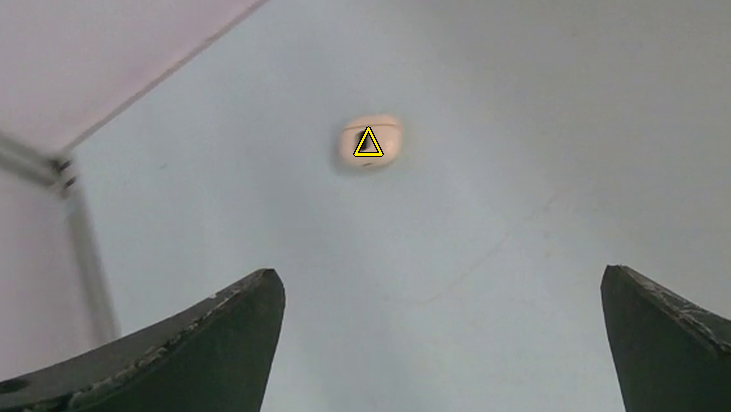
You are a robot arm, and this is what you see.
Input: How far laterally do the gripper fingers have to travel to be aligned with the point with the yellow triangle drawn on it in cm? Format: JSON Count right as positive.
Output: {"right_cm": -6.4}
